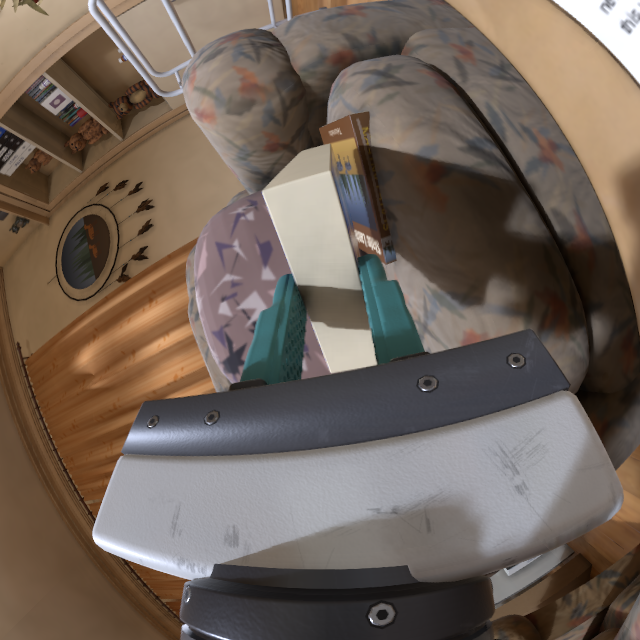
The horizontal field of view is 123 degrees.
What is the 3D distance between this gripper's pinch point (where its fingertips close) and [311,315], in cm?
2.1

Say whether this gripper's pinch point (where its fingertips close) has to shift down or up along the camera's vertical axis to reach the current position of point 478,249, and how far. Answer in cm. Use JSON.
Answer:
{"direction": "up", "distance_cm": 4.2}

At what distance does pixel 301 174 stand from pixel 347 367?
0.108 m

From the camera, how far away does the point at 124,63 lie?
106.1 centimetres

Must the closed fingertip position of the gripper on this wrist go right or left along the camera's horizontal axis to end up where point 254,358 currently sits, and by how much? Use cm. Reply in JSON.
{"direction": "left", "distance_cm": 2.9}

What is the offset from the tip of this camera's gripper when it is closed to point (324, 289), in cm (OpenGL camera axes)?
(-0.4, -0.6, 1.1)

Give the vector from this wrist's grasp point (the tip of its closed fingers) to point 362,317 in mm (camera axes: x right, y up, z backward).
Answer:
(15, -19, 2)

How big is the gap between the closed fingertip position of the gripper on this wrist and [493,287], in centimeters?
16.8

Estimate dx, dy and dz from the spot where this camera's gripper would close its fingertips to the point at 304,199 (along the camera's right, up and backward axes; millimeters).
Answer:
(-12, 29, 37)

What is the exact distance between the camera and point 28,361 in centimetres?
145.1

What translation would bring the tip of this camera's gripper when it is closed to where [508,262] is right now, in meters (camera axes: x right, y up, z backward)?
(0.162, 0.031, -0.075)

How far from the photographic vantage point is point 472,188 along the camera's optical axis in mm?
229

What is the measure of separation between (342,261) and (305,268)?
0.017m

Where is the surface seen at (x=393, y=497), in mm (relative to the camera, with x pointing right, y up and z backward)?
(12, -28, -41)

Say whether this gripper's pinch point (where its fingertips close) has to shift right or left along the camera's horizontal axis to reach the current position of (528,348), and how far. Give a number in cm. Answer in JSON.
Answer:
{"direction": "right", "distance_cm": 4.1}

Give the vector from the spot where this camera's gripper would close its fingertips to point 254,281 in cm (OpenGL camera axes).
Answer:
(-10.6, 3.9, -29.3)

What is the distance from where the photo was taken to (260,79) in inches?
11.58

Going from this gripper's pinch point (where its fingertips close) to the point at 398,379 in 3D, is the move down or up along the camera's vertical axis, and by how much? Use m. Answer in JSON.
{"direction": "down", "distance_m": 0.033}

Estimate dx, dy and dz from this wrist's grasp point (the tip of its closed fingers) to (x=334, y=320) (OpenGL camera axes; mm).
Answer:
(1, -20, 0)

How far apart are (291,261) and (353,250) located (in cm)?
2.8
